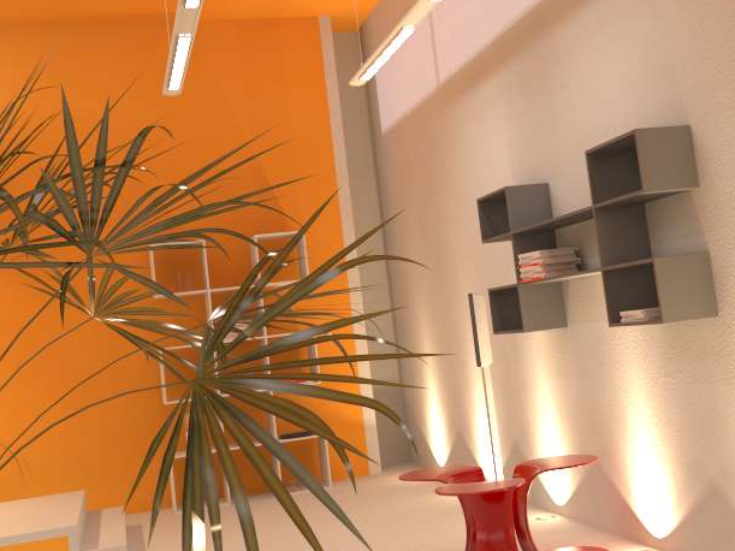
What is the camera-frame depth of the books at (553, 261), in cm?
552.0
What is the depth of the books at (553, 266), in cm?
551.9
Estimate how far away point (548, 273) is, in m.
5.514
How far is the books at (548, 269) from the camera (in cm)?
551.5
